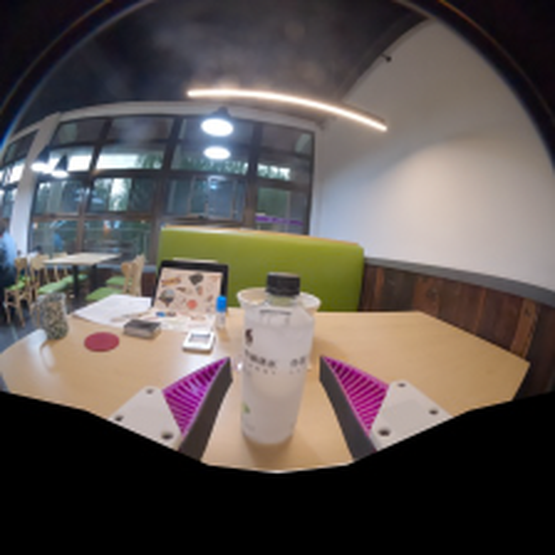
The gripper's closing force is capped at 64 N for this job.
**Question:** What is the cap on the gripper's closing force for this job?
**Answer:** The closing force is capped at 64 N.

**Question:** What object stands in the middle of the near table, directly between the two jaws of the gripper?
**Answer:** It is a clear, whitish bottle with a black cap.

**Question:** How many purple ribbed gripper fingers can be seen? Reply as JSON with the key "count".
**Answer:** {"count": 2}

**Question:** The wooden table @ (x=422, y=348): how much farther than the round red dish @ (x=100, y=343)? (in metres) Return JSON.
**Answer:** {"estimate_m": 0.16}

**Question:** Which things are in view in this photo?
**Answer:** In view are a bottle, tables, a green bench, chairs, a flat red disc, papers, a sticker-covered panel, hanging lamps, windows and gripper fingers.

